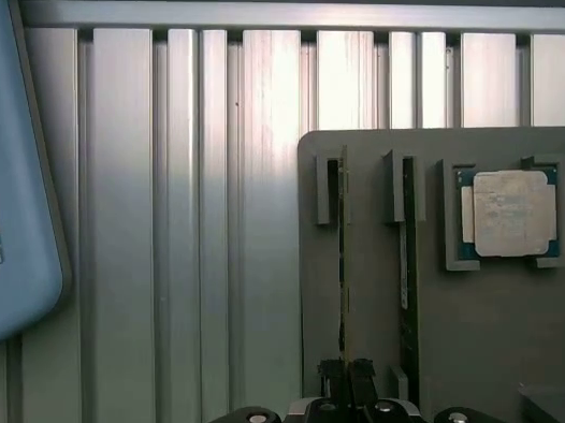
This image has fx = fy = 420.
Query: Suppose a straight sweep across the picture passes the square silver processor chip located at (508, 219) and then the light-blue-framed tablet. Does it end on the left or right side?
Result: left
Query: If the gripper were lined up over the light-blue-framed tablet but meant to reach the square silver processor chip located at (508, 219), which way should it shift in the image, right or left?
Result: right
